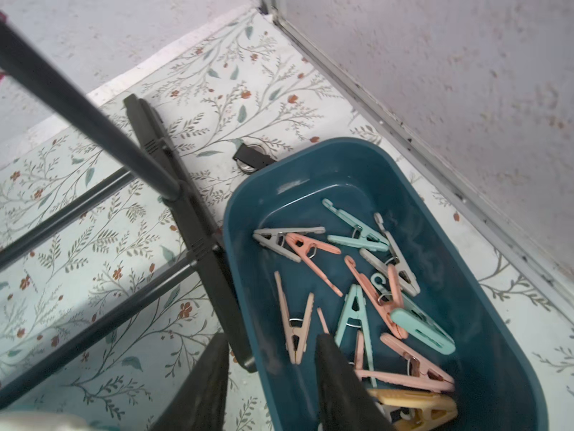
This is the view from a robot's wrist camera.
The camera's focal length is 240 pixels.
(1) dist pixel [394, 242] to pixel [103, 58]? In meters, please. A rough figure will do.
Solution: About 0.53m.
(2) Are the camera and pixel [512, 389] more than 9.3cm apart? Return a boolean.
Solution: True
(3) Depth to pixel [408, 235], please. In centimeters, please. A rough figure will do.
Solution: About 23cm.
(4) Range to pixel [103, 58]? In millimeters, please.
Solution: About 396mm.
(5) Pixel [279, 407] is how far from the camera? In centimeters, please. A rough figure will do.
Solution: About 17cm.
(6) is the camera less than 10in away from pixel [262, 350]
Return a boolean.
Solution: True
